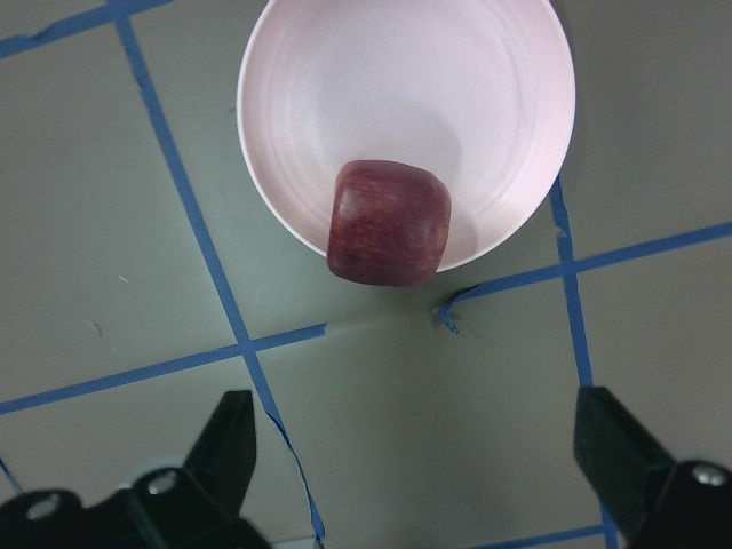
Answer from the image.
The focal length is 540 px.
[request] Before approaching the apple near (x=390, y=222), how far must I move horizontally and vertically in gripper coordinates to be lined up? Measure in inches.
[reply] 0.3 inches left; 1.5 inches up
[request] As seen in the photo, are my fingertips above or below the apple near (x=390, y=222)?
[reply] below
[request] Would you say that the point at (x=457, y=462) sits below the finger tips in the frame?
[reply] yes
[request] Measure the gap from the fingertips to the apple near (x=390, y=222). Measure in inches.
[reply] 5.8 inches
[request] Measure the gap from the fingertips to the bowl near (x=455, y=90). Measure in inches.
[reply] 9.2 inches
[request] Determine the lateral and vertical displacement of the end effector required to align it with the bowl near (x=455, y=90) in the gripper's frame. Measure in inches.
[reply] 1.3 inches right; 4.4 inches up
